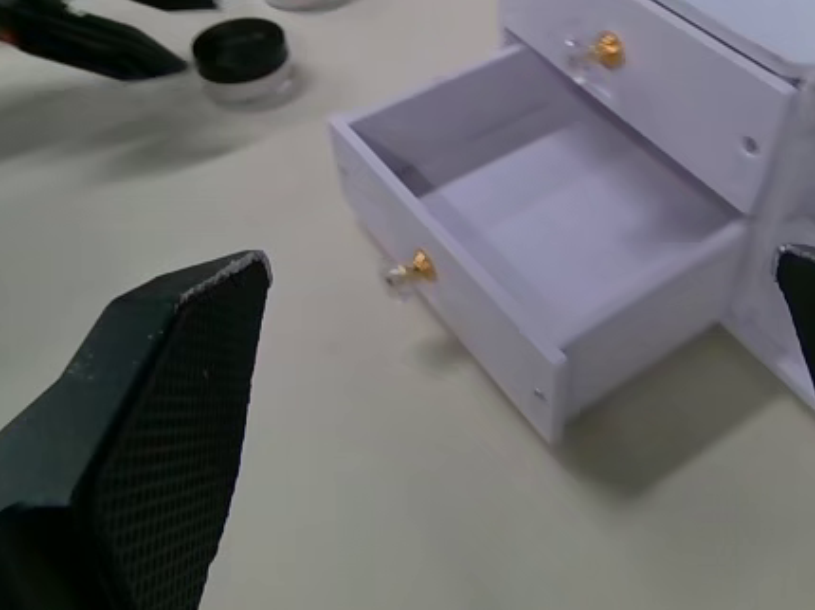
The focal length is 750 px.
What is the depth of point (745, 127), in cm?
23.5
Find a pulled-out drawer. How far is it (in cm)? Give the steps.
Position in the image: (561, 245)
Endpoints: (427, 87), (664, 352)
Span in the image = √((664 - 427)² + (352 - 87)²) = 356 px
True span ≈ 14.7 cm
Distance = focal length · true span / span in the image = 750 · 14.7 / 356 = 31.0 cm
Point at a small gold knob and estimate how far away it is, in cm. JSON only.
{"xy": [607, 50], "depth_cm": 27.8}
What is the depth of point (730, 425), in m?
0.269
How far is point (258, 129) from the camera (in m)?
0.400
